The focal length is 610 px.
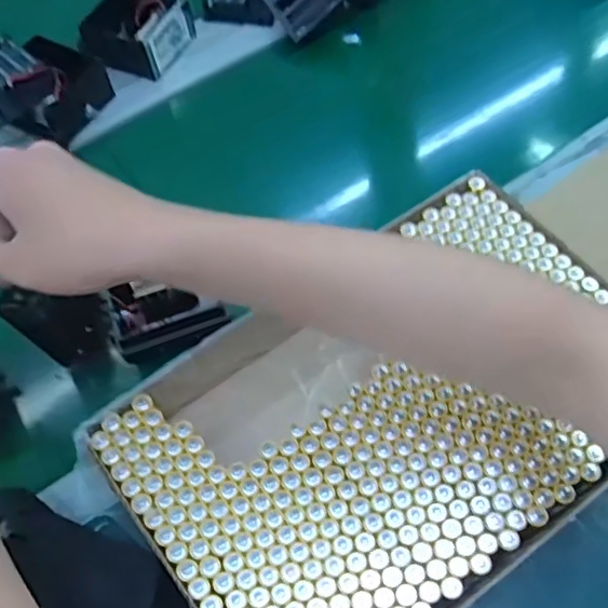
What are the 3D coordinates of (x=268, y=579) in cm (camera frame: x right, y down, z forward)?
(-2.3, 17.4, 36.2)

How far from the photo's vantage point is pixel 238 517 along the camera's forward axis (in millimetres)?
387

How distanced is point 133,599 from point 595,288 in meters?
0.391

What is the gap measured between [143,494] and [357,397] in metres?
0.160

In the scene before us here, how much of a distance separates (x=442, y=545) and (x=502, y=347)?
0.436 feet

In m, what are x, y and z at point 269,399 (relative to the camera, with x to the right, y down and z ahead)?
(-0.026, 0.078, 0.481)

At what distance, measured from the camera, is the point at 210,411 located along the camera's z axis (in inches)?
18.79

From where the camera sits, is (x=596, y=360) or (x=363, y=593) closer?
(x=596, y=360)

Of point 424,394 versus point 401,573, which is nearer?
point 401,573

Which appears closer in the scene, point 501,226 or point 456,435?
point 456,435

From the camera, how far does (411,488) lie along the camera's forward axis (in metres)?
0.387

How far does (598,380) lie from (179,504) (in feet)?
0.882

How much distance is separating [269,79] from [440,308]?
54.9 cm

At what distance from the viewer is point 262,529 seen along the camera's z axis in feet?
1.251

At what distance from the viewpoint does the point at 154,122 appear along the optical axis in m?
0.723

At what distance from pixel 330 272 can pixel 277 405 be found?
5.80 inches

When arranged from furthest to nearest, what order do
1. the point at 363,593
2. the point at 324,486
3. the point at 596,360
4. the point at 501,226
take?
the point at 501,226 → the point at 324,486 → the point at 363,593 → the point at 596,360

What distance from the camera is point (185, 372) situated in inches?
18.06

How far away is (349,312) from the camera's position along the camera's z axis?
1.230ft

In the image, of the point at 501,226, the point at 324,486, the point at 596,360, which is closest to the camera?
the point at 596,360

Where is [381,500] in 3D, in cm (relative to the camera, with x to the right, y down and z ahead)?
(5.1, 13.1, 38.4)

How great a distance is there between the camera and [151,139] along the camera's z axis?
0.729m

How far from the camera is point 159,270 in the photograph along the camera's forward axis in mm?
370
